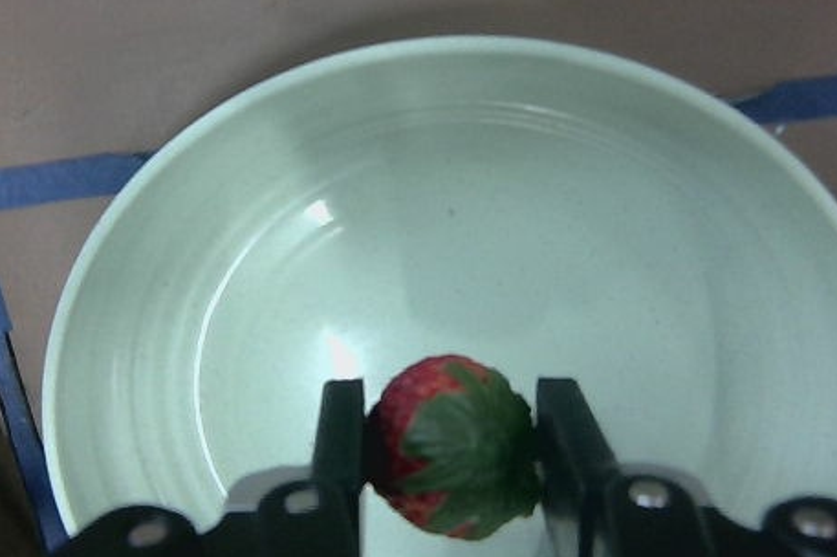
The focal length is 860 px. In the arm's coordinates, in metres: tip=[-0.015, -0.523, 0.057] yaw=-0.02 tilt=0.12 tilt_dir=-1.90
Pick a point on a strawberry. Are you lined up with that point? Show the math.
Strawberry: at (453, 464)
Where the gripper would land: (453, 432)
Offset right in the picture ≈ 0.000 m
Offset up in the picture ≈ 0.002 m
Picture right, in the arm's axes = (cos(yaw), sin(yaw)) = (cos(-0.02), sin(-0.02)) = (1.000, -0.020)
Picture up, in the arm's axes = (-sin(yaw), cos(yaw)) = (0.020, 1.000)
Move = offset right × picture right + offset up × picture up = 0.000 × (1.000, -0.020) + 0.002 × (0.020, 1.000) = (0.000, 0.002) m
Goal = tip + move = (-0.015, -0.523) + (0.000, 0.002) = (-0.015, -0.521) m
Distance to move = √(0.000² + 0.002²) = 0.002 m
Lined up (within 0.02 m)? 0.002 < 0.02, so yes
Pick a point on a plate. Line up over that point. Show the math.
Plate: at (530, 207)
Where the gripper would land: (453, 432)
Offset right in the picture ≈ 0.018 m
Offset up in the picture ≈ 0.027 m
Picture right, in the arm's axes = (cos(yaw), sin(yaw)) = (cos(-0.02), sin(-0.02)) = (1.000, -0.020)
Picture up, in the arm's axes = (-sin(yaw), cos(yaw)) = (0.020, 1.000)
Move = offset right × picture right + offset up × picture up = 0.018 × (1.000, -0.020) + 0.027 × (0.020, 1.000) = (0.019, 0.027) m
Goal = tip + move = (-0.015, -0.523) + (0.019, 0.027) = (0.004, -0.496) m
Distance to move = √(0.019² + 0.027²) = 0.033 m
Already lined up (within 0.02 m)? 0.033 ≥ 0.02, so no
